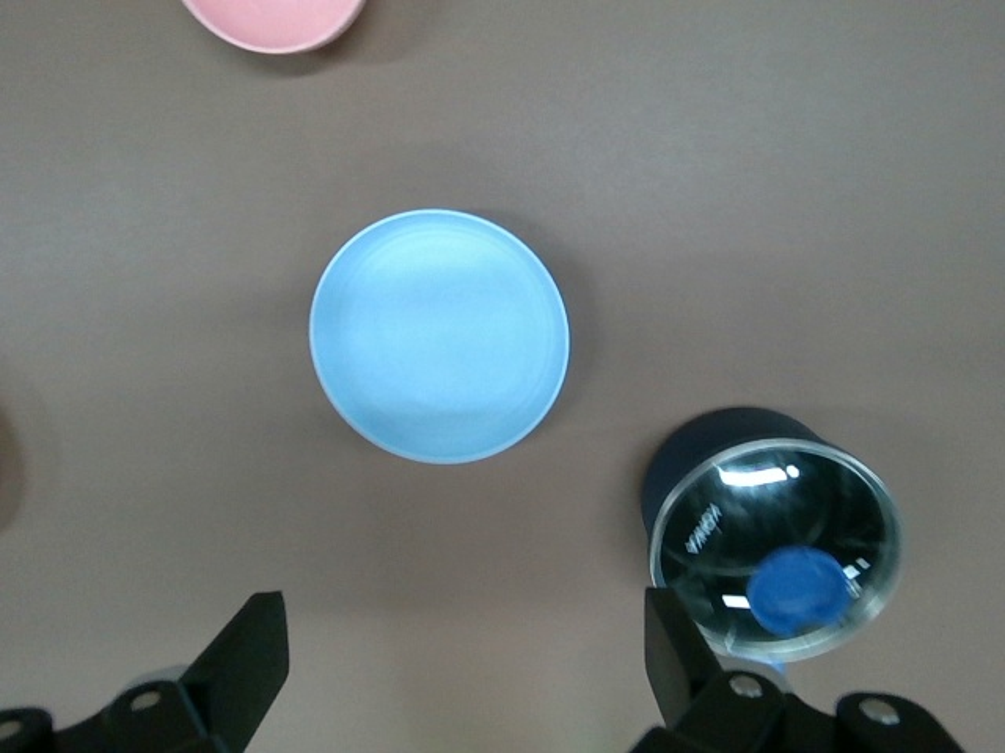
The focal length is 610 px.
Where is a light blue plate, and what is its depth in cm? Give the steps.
Pixel: (442, 325)
Edges: (310, 336), (569, 336)
Span in the image = 569 - 310 = 259 px
Physical span ~ 20.0 cm
Depth = focal length * physical span / span in the image = 610 * 20.0 / 259 = 47.1 cm
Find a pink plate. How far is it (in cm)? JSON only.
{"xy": [274, 27], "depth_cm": 42.3}
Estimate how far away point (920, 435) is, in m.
0.47
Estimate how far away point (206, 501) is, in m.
0.54
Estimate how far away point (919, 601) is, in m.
0.51
